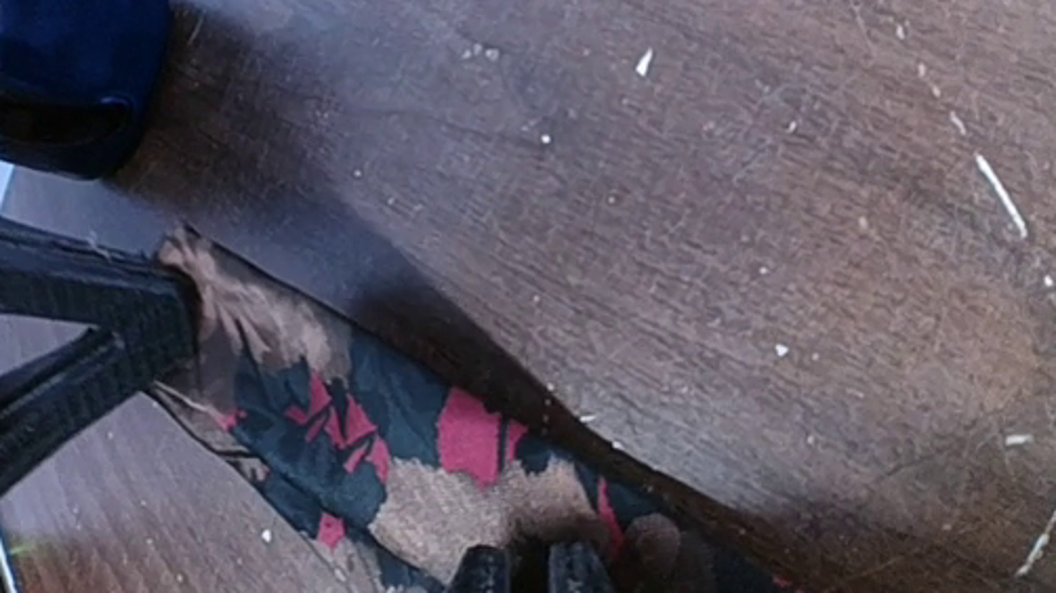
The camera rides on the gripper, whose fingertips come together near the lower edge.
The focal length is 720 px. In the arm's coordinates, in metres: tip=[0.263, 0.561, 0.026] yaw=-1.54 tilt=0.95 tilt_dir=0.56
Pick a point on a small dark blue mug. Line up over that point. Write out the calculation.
Small dark blue mug: pixel (38, 55)
Spot straight below the gripper: (539, 574)
Offset right in the image ~ -0.151 m
Offset up in the image ~ 0.128 m
Image right, in the arm's axes = (cos(yaw), sin(yaw)) = (cos(-1.54), sin(-1.54)) = (0.031, -1.000)
Image up, in the arm's axes = (-sin(yaw), cos(yaw)) = (1.000, 0.031)
Move = offset right * image right + offset up * image up = -0.151 * (0.031, -1.000) + 0.128 * (1.000, 0.031) = (0.123, 0.155) m
New position = tip + move = (0.263, 0.561) + (0.123, 0.155) = (0.386, 0.716) m
Length of the move = sqrt(0.123**2 + 0.155**2) = 0.198 m
Already lined up (within 0.02 m)? 0.198 >= 0.02, so no
